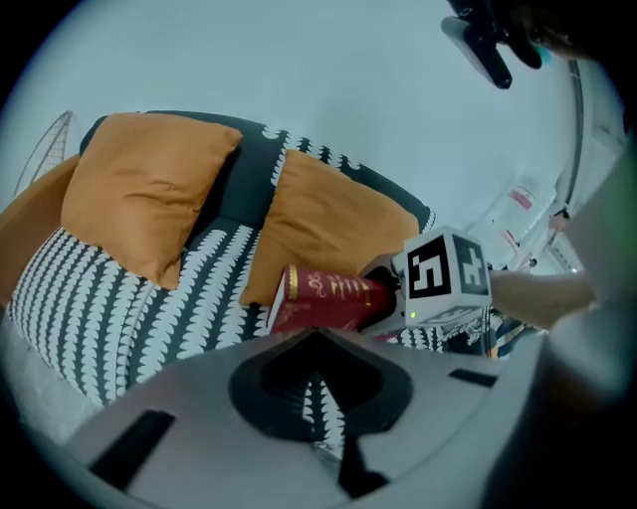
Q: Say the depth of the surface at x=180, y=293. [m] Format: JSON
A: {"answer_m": 0.219}
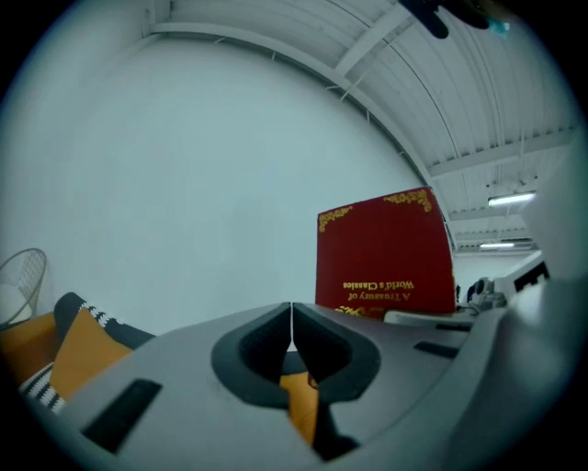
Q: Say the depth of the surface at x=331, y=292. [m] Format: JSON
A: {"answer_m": 0.179}
